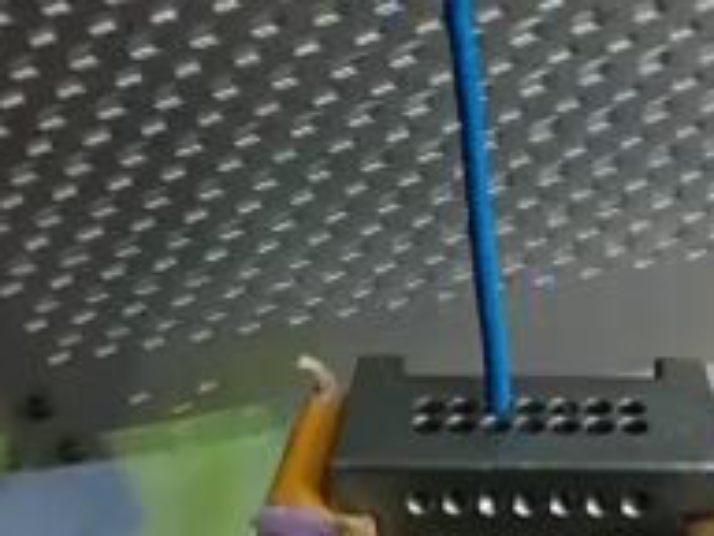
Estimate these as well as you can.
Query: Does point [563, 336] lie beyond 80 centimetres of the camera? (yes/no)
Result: No
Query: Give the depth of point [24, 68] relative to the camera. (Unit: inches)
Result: 15.2
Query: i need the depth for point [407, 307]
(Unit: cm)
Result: 44.9
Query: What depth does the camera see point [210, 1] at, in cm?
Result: 36.0
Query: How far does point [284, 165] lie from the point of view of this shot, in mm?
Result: 403
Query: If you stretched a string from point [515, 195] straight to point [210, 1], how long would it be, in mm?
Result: 125
